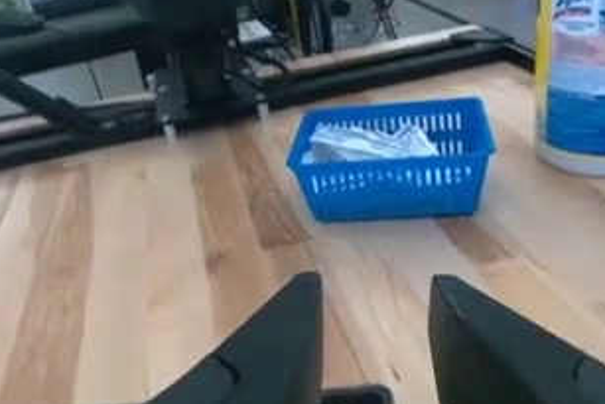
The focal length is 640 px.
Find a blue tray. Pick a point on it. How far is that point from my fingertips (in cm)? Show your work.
Where the fingertips would meet: pixel (383, 301), depth ≈ 10.9 cm
Blue tray: pixel (401, 188), depth ≈ 47.1 cm
Forward = object depth - fingertip depth = 47.1 - 10.9 = 36.2 cm
Right of the fingertips ≈ 4.8 cm
Down from the fingertips ≈ -2.2 cm
Total distance = √(forward² + right² + down²) = √(36.2² + 4.8² + (-2.2)²) = 36.6 cm
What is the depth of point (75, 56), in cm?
100.6
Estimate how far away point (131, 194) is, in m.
0.600
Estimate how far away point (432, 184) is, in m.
0.466
